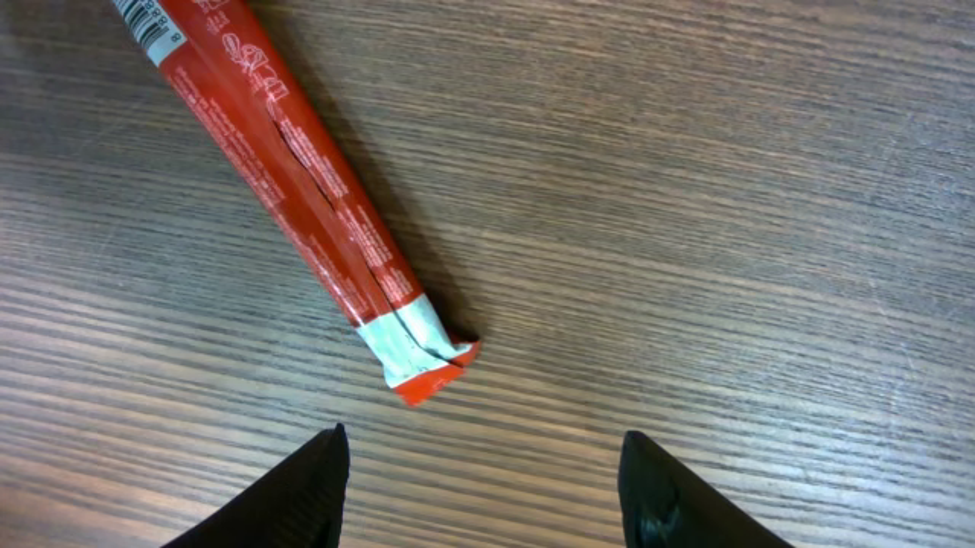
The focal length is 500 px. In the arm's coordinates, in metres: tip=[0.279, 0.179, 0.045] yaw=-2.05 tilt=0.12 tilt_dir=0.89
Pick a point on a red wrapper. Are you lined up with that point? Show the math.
Red wrapper: at (201, 37)
Where the gripper would land: (505, 315)
Error right in the image ≈ -0.072 m
Error up in the image ≈ 0.075 m
Image right, in the arm's axes = (cos(yaw), sin(yaw)) = (cos(-2.05), sin(-2.05)) = (-0.461, -0.887)
Image up, in the arm's axes = (-sin(yaw), cos(yaw)) = (0.887, -0.461)
Move = error right * image right + error up * image up = -0.072 * (-0.461, -0.887) + 0.075 * (0.887, -0.461) = (0.100, 0.029) m
Goal = tip + move = (0.279, 0.179) + (0.100, 0.029) = (0.379, 0.208) m
Distance to move = sqrt(0.100^2 + 0.029^2) = 0.104 m
Lined up (within 0.02 m)? 0.104 >= 0.02, so no
